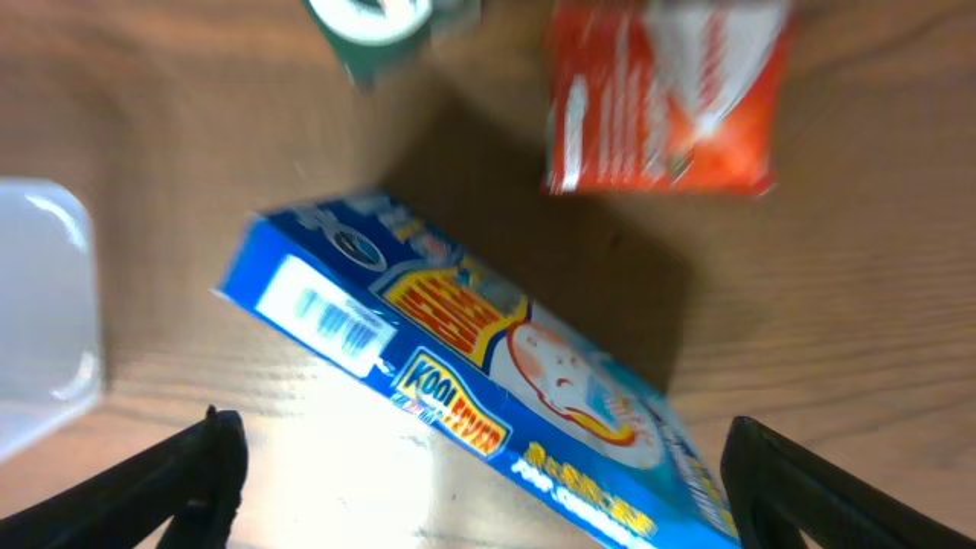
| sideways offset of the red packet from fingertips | 6.7 centimeters right |
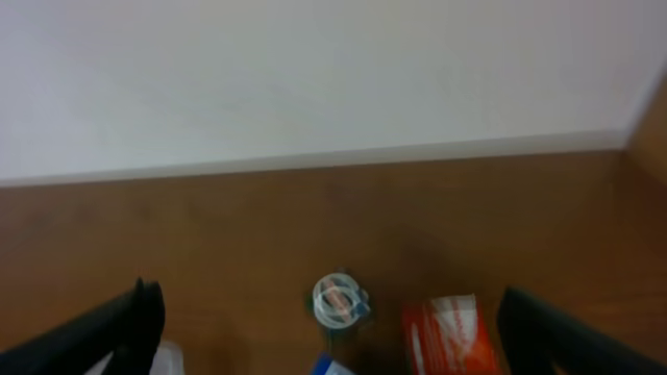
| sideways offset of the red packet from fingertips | 11.8 centimeters right |
